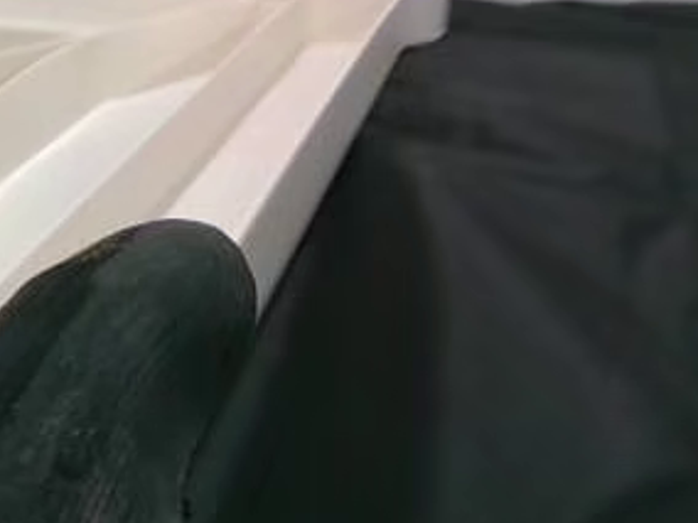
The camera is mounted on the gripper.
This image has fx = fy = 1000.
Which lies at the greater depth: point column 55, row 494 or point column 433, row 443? Point column 433, row 443
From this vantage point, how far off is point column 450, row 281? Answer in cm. 33.1 centimetres
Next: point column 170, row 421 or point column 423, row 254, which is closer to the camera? Point column 170, row 421
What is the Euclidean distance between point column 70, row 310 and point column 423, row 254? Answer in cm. 27.5 centimetres
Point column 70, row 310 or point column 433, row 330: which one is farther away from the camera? Point column 433, row 330
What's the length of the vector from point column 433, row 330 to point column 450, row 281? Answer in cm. 2.9 centimetres
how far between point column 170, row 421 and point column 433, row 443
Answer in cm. 18.8 centimetres
